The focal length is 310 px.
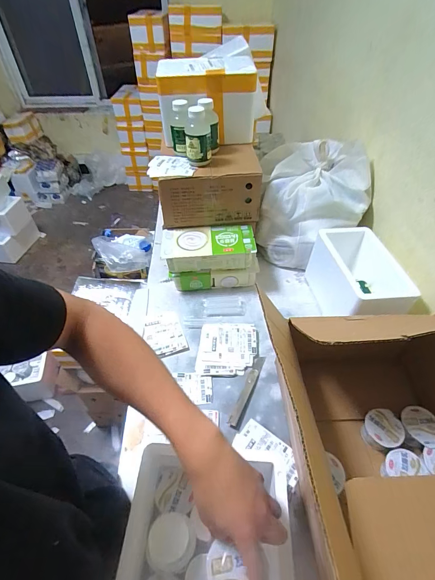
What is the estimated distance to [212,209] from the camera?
2.701 ft

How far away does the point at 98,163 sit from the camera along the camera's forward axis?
8.439 ft

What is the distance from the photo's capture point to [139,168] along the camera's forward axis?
8.298ft

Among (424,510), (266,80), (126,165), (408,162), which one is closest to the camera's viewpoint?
(424,510)

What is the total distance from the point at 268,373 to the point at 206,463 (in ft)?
1.298

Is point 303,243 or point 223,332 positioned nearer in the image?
point 223,332

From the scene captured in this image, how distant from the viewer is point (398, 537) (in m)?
0.391

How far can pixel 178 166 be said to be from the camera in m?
0.789

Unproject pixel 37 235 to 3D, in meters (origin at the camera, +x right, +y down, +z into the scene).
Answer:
(-1.298, -0.394, 2.243)

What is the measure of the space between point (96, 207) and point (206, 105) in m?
1.991

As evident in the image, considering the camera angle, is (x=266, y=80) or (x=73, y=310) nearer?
(x=73, y=310)

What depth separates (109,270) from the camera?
1106 millimetres

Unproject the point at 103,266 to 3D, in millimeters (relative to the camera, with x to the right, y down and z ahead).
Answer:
(-407, -83, 1113)

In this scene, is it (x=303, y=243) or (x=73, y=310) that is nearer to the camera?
(x=73, y=310)

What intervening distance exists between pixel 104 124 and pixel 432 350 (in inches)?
105.87

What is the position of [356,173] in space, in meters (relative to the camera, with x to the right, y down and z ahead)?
(0.400, -0.336, 0.897)

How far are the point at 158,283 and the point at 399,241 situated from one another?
676mm

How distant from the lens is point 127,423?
1.983 ft

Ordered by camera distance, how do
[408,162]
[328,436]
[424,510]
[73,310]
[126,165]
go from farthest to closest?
[126,165] → [408,162] → [328,436] → [424,510] → [73,310]

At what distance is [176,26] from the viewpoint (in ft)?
6.202

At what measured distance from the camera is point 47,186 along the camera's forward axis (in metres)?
2.462

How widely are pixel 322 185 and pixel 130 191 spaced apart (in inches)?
84.99

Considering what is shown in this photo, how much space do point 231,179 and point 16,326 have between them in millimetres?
620
